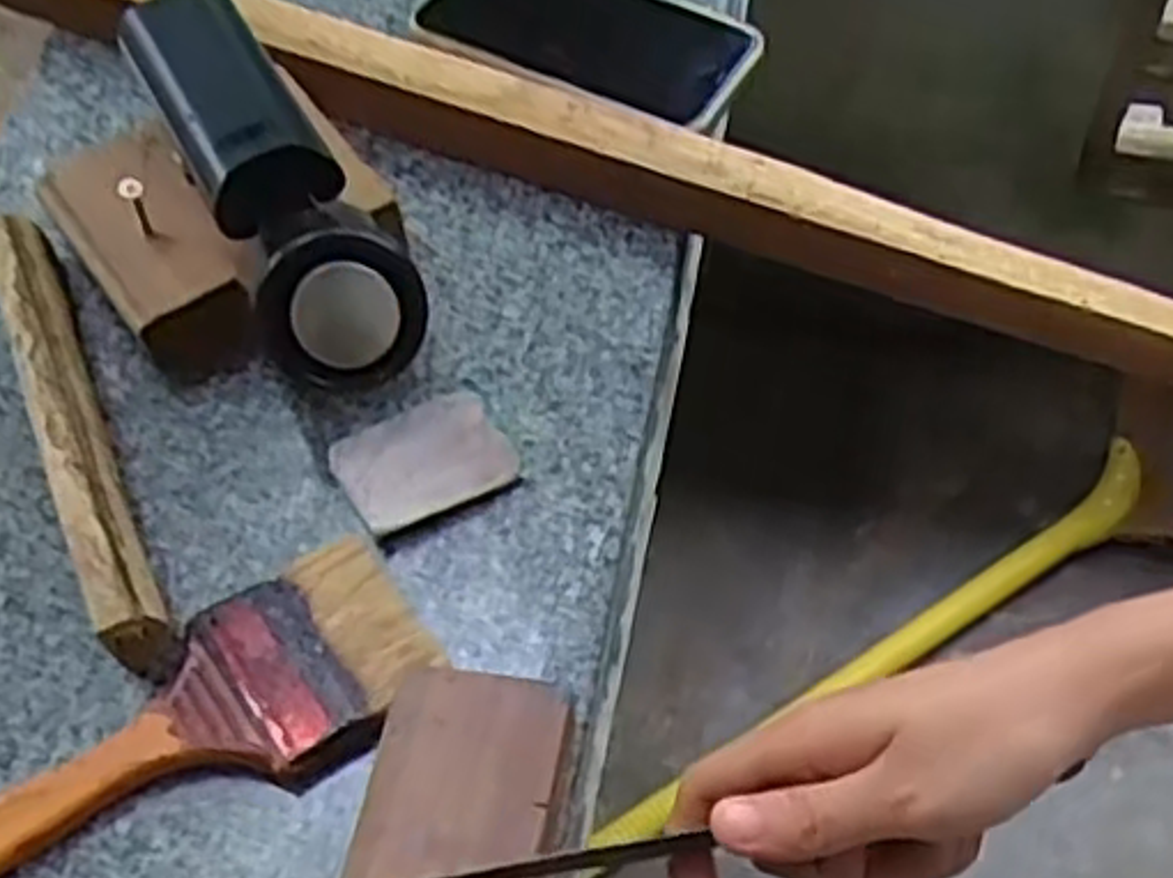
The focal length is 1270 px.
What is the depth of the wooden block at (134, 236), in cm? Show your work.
Endpoints: (88, 146), (218, 372)
Physical size ≈ 10.1 cm
Size in pixels = sqrt((218 - 88)^2 + (372 - 146)^2) = 261 px
Depth = focal length * physical size / size in pixels = 1270 * 10.1 / 261 = 49.1 cm
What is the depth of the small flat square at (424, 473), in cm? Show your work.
Endpoints: (347, 499), (503, 433)
Physical size ≈ 6.3 cm
Size in pixels = sqrt((503 - 347)^2 + (499 - 433)^2) = 169 px
Depth = focal length * physical size / size in pixels = 1270 * 6.3 / 169 = 47.3 cm
